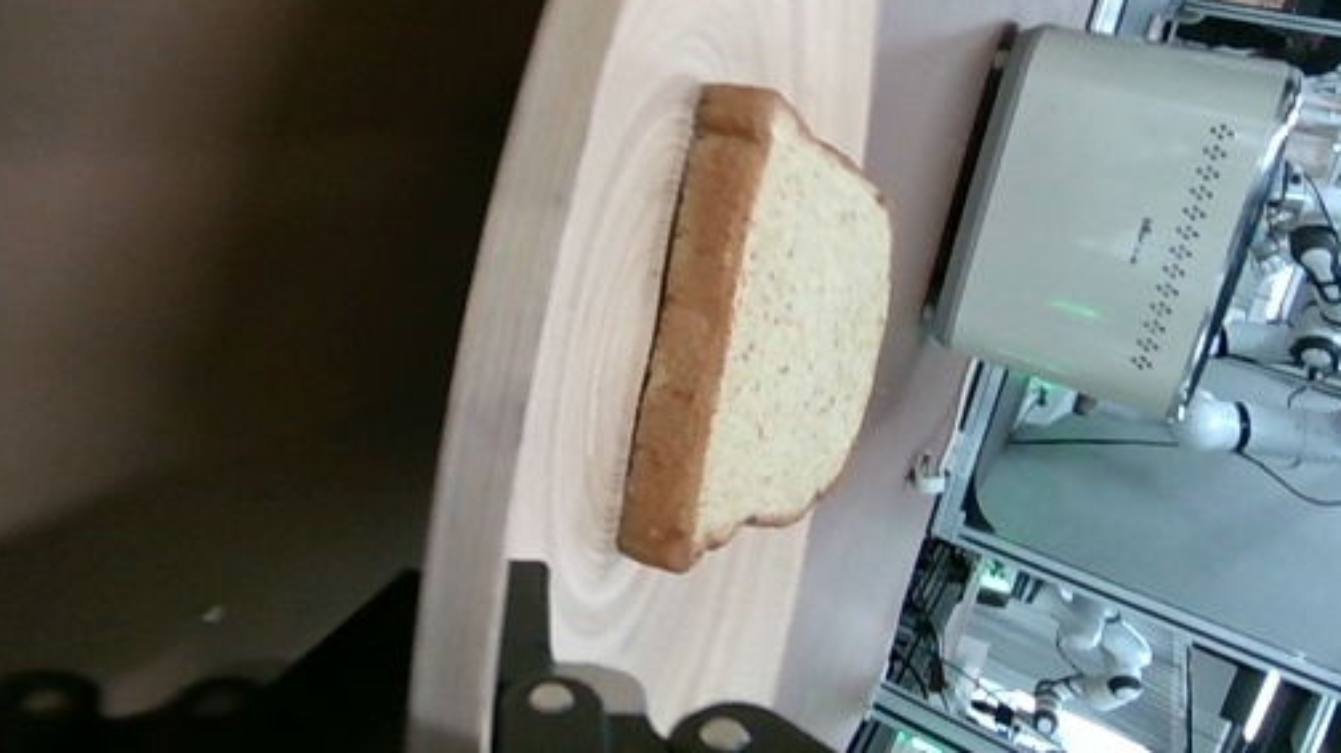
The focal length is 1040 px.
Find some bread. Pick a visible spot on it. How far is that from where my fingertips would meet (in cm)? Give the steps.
Where the fingertips would meet: at (462, 622), depth ≈ 16.4 cm
Bread: at (775, 294), depth ≈ 24.5 cm
Forward = object depth − fingertip depth = 24.5 − 16.4 = 8.1 cm
Right of the fingertips ≈ 6.9 cm
Down from the fingertips ≈ -4.8 cm
Distance = √(forward² + right² + down²) = √(8.1² + 6.9² + (-4.8)²) = 11.7 cm
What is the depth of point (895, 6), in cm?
45.6
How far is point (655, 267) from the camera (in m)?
0.228
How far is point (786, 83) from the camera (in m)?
0.270
